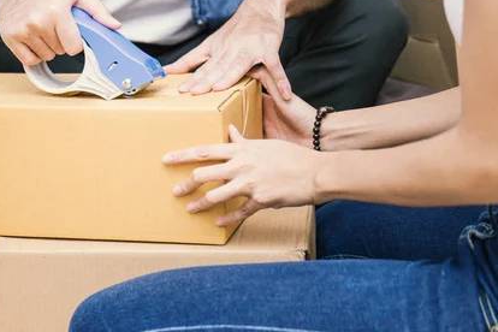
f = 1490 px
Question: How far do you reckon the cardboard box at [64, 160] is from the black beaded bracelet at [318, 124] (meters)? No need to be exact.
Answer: The vector from the cardboard box at [64, 160] to the black beaded bracelet at [318, 124] has a length of 0.35 m.

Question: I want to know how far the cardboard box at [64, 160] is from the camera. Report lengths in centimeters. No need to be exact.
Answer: The distance between the lens and the cardboard box at [64, 160] is 172 cm.

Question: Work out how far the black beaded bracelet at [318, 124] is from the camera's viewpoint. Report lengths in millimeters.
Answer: Measured from the camera, the black beaded bracelet at [318, 124] is 1879 mm away.

